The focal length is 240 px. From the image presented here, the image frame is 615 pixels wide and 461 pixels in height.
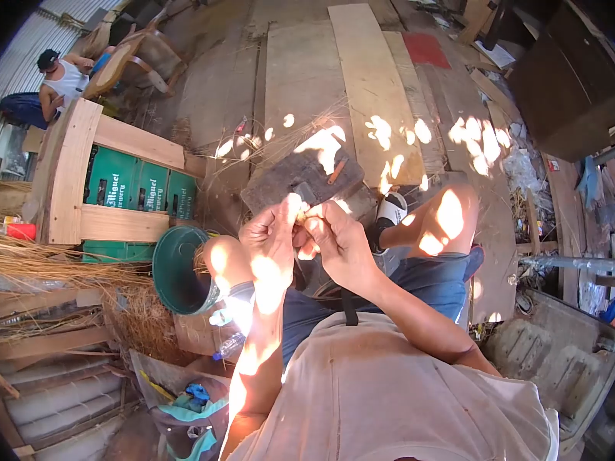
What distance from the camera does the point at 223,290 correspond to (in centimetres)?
48.4

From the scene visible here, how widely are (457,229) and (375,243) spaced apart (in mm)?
396

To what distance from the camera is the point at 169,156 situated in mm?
844

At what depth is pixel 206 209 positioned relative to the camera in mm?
1053

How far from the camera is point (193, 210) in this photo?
1.115 meters

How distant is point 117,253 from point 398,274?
924mm

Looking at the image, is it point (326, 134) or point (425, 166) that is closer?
point (326, 134)

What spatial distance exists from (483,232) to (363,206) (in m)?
0.622

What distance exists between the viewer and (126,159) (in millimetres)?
690

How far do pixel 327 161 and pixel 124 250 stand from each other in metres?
0.797

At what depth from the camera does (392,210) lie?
2.743 ft

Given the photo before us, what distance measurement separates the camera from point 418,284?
0.431 metres

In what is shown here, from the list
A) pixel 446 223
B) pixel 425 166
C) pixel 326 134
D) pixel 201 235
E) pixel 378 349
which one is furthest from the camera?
pixel 425 166

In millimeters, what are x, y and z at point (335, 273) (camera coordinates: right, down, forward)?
(33, 50, 276)

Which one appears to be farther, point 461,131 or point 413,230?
point 461,131

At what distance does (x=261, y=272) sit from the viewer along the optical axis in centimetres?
26.9

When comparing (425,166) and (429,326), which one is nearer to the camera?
(429,326)

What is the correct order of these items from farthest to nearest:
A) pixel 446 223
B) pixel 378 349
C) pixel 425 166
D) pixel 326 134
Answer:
pixel 425 166 → pixel 326 134 → pixel 446 223 → pixel 378 349

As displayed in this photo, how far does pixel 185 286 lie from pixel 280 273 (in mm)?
758

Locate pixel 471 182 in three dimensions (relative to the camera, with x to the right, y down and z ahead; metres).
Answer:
(0.708, -0.223, 0.832)

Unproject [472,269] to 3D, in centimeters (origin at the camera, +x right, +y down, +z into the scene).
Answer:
(66.4, 14.5, 77.1)

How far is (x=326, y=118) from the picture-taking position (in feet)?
3.080

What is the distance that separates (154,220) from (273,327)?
0.735 m
